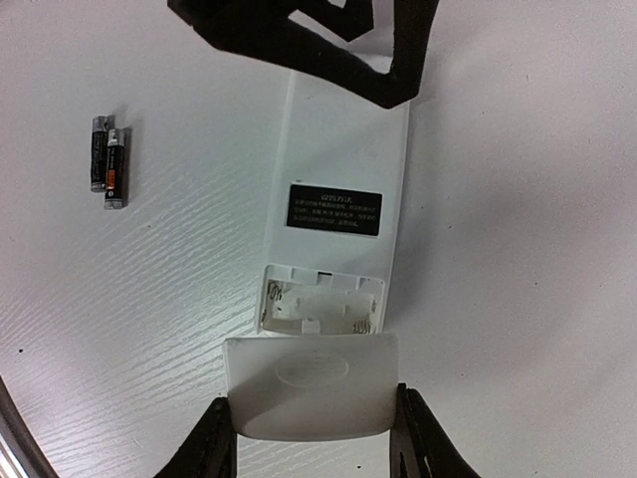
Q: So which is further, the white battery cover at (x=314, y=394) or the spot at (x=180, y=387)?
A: the spot at (x=180, y=387)
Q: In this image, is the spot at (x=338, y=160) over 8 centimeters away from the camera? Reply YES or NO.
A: YES
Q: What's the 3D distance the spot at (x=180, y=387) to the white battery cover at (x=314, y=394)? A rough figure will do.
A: 11 centimeters
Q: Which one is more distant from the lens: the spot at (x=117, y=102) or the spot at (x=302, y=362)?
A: the spot at (x=117, y=102)
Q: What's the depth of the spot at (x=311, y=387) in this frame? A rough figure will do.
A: 9 centimeters
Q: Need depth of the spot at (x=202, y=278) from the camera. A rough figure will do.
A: 16 centimeters
